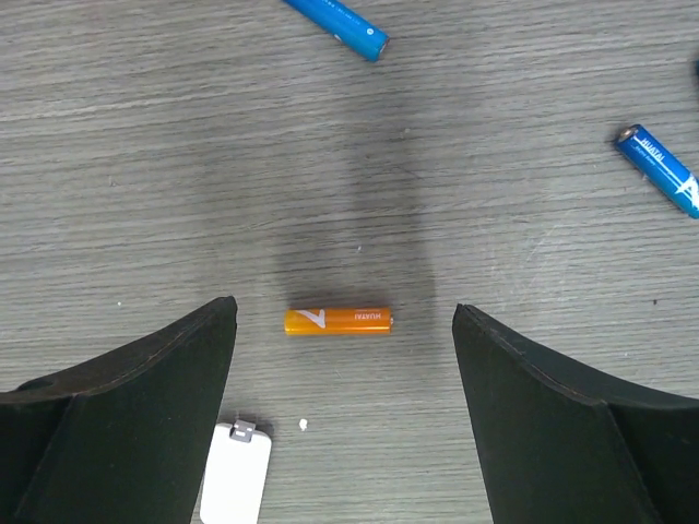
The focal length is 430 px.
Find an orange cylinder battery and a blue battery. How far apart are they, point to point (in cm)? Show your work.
Orange cylinder battery: pixel (375, 321), depth ≈ 17.0 cm
Blue battery: pixel (637, 144), depth ≈ 15.1 cm
Offset across the image ≈ 11.3 cm
Depth offset = 17.0 − 15.1 = 1.9 cm
Straight-line distance = √(offset across the image² + depth offset²) = √(11.3² + 1.9²) = 11.5 cm
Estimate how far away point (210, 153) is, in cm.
16.8
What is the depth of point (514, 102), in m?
0.16
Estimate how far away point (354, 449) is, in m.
0.19
